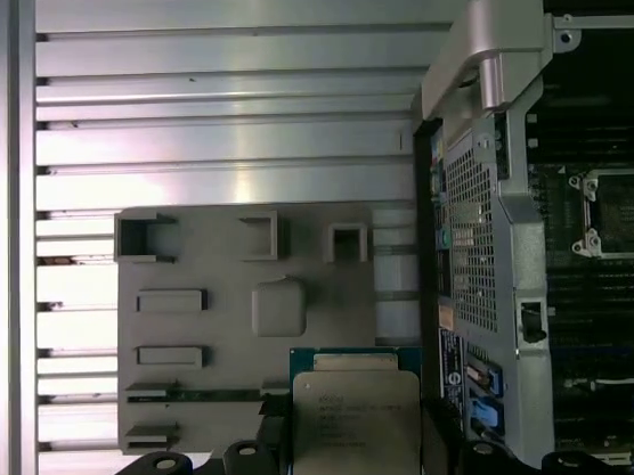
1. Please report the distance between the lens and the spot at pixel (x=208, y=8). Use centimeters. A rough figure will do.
Approximately 40 cm
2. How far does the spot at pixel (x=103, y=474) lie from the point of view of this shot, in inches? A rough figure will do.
Approximately 15 in
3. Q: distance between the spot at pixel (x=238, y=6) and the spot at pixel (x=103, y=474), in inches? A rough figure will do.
Approximately 17 in
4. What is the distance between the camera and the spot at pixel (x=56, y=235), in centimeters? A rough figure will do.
Approximately 40 cm
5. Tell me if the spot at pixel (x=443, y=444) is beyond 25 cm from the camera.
No
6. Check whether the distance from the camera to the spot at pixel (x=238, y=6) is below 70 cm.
Yes
